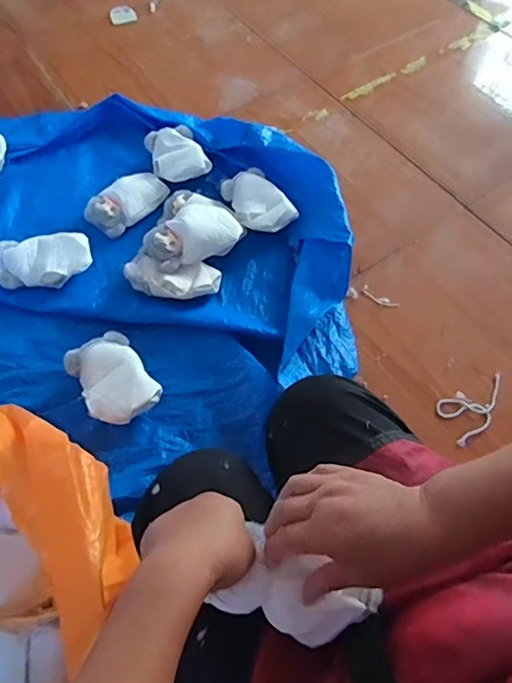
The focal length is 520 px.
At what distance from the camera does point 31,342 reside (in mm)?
1016

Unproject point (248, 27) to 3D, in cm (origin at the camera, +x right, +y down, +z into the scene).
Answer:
(-2.2, -94.6, 151.5)

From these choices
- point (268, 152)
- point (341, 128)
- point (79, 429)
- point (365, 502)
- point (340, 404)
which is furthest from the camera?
point (341, 128)

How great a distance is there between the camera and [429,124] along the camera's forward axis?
1291 mm

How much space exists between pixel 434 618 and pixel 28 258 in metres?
0.94

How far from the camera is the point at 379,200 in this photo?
3.961 ft

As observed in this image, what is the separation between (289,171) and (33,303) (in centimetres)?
61.2

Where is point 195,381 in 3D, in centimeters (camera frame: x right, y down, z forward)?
(-11.0, 7.2, 96.1)

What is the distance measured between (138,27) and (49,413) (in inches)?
46.06

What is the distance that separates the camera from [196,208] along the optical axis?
1.08 m

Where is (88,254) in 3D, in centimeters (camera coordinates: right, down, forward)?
(-34.1, -18.0, 106.4)

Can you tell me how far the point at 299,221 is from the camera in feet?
3.67

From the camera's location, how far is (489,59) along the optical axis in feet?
4.69

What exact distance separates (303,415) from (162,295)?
55.0 cm

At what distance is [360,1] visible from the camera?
1578 mm

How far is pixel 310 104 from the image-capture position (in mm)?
1389

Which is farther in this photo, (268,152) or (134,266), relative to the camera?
(268,152)

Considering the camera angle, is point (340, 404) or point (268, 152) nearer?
point (340, 404)

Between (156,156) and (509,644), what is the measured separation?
1122 millimetres

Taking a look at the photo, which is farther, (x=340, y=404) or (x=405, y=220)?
(x=405, y=220)

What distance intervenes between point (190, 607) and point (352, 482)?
0.15 m

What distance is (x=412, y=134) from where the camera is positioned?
1.28 meters

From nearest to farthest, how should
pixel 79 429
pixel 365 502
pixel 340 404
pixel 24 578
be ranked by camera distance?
pixel 365 502 → pixel 340 404 → pixel 24 578 → pixel 79 429
